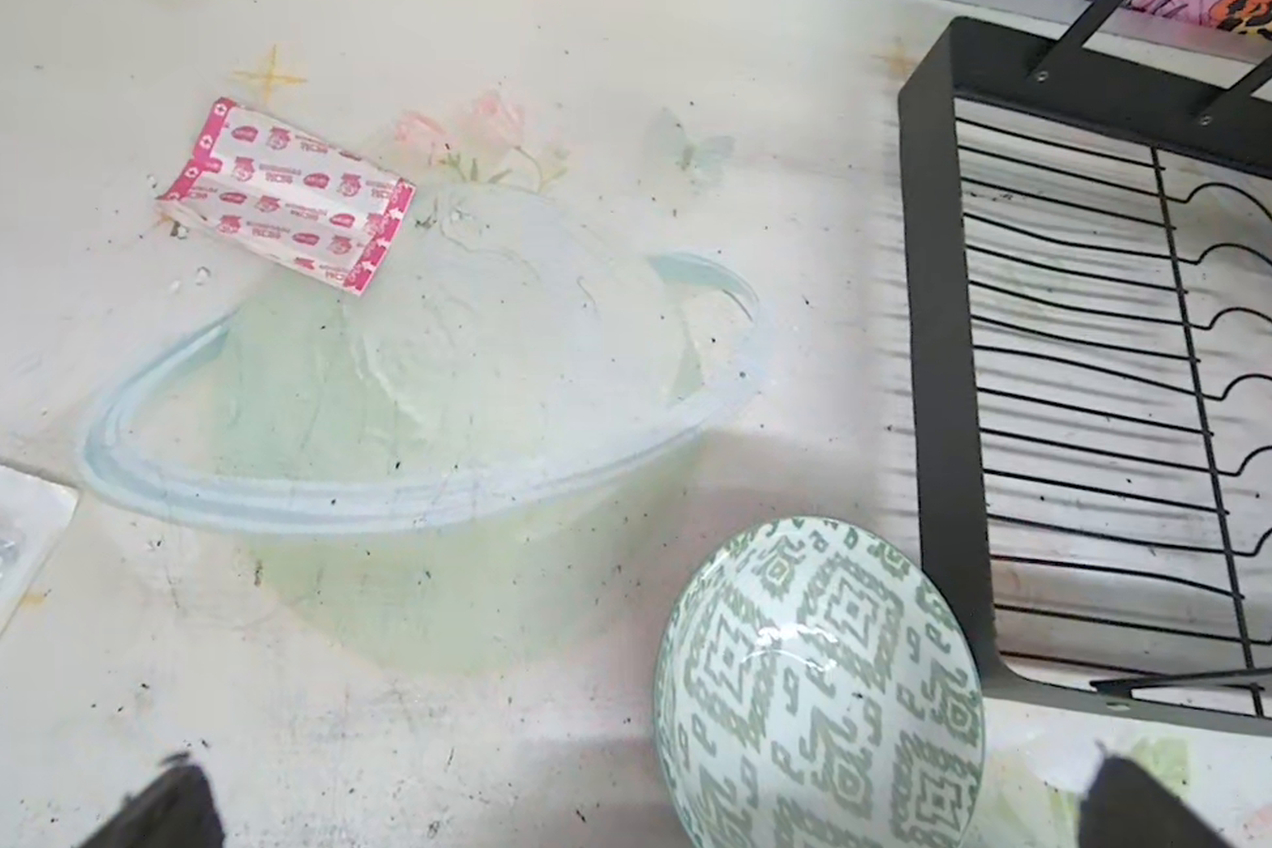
Q: If this photo were printed on thin paper and viewed from the printed side, on which side would the pink-and-white printed packet near (273, 186) be: right or left? Return JSON.
A: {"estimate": "left"}
Q: Which side of the photo is the pink-and-white printed packet near (273, 186) not on, right or left? Return JSON.
A: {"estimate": "right"}
